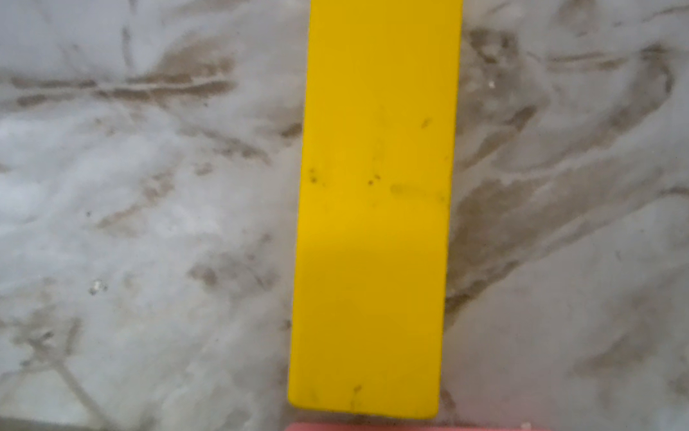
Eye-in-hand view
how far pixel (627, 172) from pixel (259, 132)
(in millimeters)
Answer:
83 millimeters
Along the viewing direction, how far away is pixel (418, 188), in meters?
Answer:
0.082 meters
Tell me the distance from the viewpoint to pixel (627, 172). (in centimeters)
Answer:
8.7 centimeters
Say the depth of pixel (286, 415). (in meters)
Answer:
0.103 meters
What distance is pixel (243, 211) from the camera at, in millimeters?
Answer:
105 millimeters
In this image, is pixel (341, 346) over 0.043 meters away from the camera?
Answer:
yes
